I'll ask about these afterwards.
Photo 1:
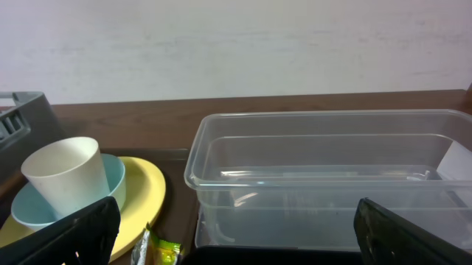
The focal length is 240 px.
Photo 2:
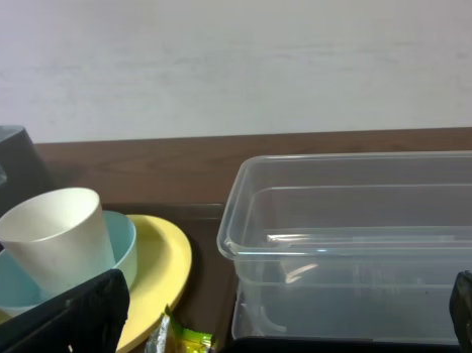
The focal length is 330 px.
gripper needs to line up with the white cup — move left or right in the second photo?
left
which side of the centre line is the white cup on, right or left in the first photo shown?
left
